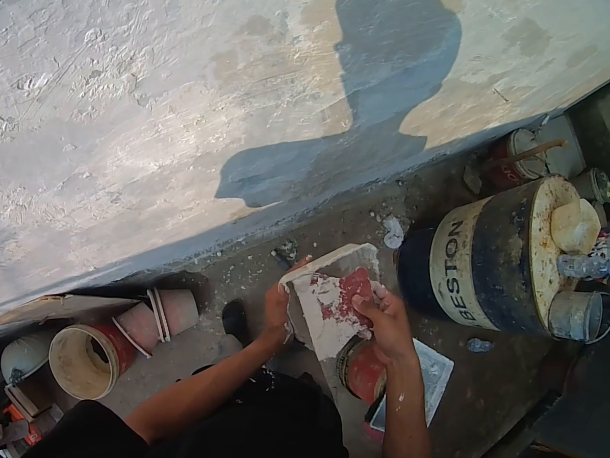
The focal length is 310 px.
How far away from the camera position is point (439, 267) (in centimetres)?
124.8

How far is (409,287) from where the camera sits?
5.357ft

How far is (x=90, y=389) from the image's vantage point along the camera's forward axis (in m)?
0.954

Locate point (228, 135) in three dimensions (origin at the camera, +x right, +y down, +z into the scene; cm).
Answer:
(-9.4, -11.9, 37.4)

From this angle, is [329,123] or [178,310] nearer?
[329,123]

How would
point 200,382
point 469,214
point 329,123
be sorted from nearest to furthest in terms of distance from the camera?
point 200,382 < point 329,123 < point 469,214

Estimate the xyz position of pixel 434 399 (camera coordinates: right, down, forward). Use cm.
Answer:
(54.6, 66.0, 104.5)

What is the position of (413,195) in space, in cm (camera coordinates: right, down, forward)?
(63.0, -19.4, 172.9)

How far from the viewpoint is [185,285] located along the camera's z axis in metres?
1.388

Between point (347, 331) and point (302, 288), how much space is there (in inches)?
3.54

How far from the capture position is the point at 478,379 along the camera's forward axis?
5.508 feet

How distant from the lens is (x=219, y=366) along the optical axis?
38.9 centimetres

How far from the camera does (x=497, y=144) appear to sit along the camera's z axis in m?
1.758

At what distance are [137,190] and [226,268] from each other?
3.483ft

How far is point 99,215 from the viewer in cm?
39.4

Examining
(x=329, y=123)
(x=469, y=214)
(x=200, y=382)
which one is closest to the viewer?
(x=200, y=382)

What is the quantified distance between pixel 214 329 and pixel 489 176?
6.470 ft

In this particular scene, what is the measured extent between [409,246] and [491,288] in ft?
2.474

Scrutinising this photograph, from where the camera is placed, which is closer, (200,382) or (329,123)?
(200,382)

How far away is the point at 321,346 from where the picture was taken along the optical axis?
0.410 metres

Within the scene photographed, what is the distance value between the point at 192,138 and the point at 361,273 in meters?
0.293

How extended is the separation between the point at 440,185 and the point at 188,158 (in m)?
1.715
